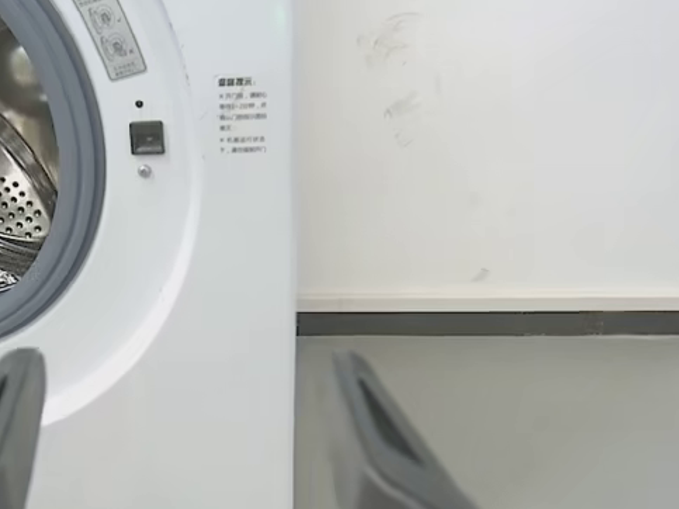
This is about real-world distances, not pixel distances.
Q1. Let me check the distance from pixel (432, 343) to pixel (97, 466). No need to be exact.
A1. It comes to 71 cm.

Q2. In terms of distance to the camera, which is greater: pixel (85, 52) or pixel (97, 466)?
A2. The more distant is pixel (97, 466).

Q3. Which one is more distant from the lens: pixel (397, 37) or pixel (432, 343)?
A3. Pixel (432, 343), it's more distant.

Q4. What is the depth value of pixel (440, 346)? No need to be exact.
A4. Around 115 cm.

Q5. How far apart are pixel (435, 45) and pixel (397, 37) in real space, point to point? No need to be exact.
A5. 5 cm or so.

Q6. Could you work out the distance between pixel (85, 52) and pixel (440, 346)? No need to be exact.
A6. roughly 84 cm

